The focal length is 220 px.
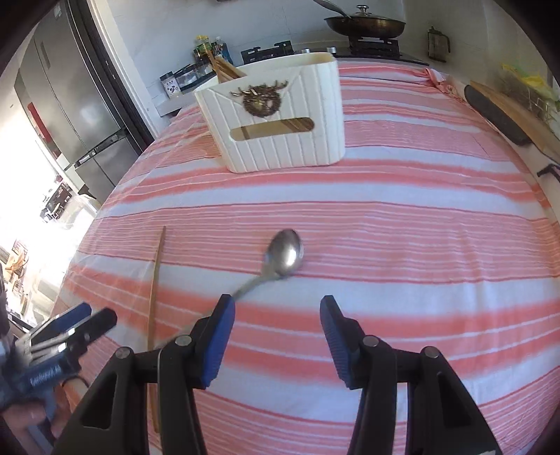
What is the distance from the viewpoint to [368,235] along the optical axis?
175 mm

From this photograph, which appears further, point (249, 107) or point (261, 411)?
point (249, 107)

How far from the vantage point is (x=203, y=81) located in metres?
0.677

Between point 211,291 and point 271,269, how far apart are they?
0.058 m

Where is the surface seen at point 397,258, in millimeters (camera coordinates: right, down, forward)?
(100, 14, 157)

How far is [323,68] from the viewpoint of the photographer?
0.146 m

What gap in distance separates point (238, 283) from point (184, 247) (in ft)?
0.273

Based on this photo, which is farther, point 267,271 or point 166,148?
point 166,148

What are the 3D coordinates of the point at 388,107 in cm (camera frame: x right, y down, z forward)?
(20.7, -24.8, 30.1)

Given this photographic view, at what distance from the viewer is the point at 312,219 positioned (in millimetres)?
199

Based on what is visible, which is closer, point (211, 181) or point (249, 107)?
point (249, 107)

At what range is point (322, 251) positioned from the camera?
0.581 ft

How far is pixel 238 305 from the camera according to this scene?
6.61 inches

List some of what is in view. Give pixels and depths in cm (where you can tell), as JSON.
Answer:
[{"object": "cutting board", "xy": [507, 112]}, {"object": "wok", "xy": [364, 25]}, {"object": "holder", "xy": [276, 116], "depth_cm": 19.5}, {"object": "spoon", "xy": [285, 253], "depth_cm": 16.6}, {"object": "chopstick", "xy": [155, 280], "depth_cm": 20.3}]

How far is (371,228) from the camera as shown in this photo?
17.8 centimetres

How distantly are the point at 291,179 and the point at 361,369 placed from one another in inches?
8.25

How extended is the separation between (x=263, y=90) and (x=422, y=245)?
205 mm

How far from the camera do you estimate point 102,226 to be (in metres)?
0.308
